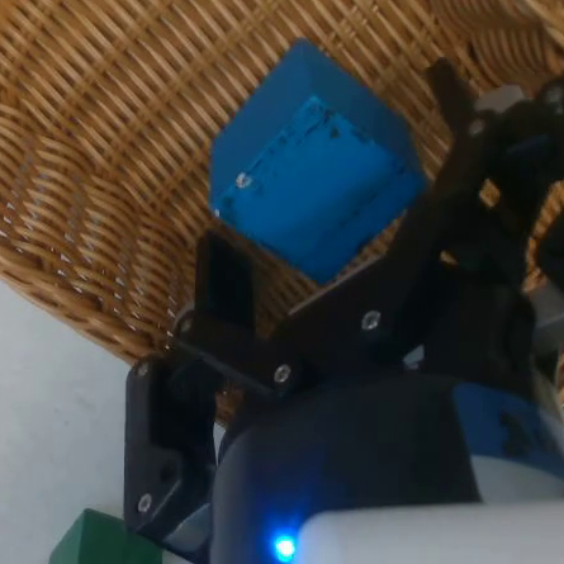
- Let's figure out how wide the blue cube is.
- About 64 mm, judging by the image.
